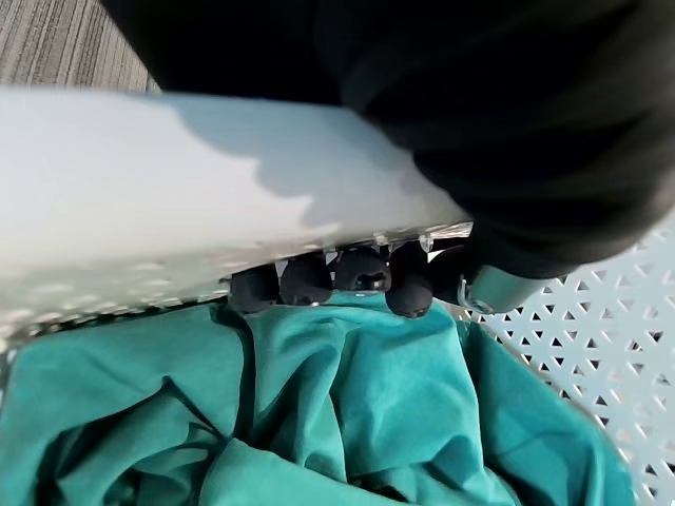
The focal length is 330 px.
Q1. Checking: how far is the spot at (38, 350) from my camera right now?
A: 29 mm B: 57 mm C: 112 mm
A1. C

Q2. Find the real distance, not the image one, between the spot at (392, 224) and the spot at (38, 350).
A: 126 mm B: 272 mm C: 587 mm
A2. A

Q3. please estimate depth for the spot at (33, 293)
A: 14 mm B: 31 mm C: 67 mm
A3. C

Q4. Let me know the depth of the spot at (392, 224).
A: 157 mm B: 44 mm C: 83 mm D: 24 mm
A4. C

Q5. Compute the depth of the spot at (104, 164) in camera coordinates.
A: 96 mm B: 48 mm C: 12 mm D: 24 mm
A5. B

